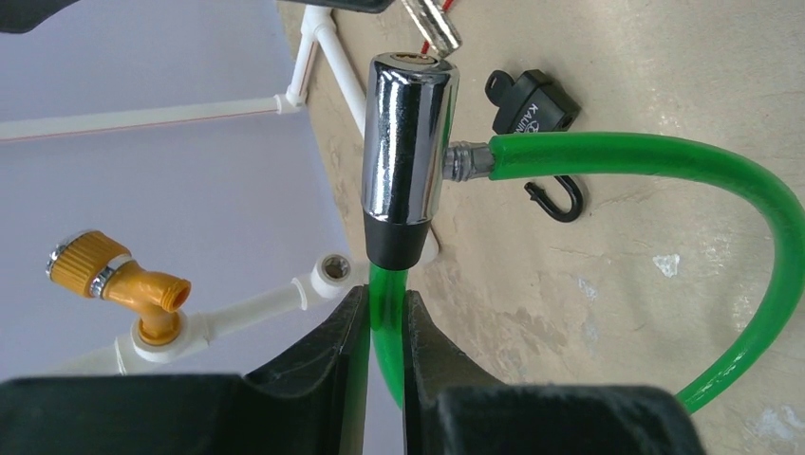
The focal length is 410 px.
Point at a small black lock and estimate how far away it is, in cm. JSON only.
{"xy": [537, 109], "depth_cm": 29.9}
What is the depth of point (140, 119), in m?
0.592
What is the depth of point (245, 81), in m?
0.714
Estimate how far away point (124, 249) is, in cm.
25.9
